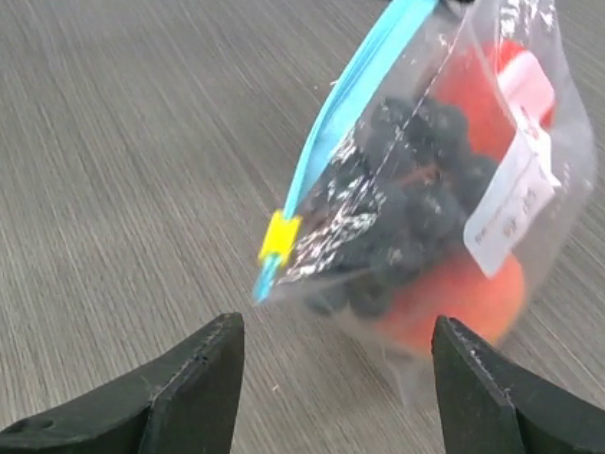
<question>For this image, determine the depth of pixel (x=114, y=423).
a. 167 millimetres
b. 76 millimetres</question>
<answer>b</answer>
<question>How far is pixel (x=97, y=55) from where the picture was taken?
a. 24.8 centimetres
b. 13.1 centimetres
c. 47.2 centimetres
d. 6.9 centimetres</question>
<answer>c</answer>
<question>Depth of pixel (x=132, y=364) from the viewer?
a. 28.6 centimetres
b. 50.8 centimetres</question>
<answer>a</answer>
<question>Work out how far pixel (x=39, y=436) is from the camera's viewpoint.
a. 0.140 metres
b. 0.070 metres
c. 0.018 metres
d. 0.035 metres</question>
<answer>b</answer>
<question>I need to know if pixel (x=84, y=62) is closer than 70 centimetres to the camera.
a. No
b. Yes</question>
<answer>b</answer>
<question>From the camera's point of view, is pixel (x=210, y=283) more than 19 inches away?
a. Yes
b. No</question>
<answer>b</answer>
